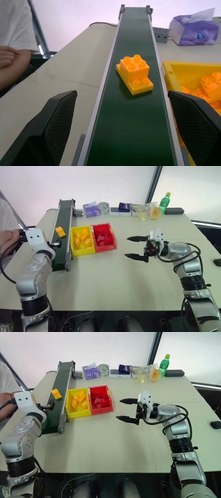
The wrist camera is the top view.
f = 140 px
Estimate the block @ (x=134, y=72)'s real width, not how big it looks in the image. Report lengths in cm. 4.0 cm.
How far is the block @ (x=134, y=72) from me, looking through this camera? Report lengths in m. 0.179 m.
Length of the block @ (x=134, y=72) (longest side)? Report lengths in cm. 5.8 cm.
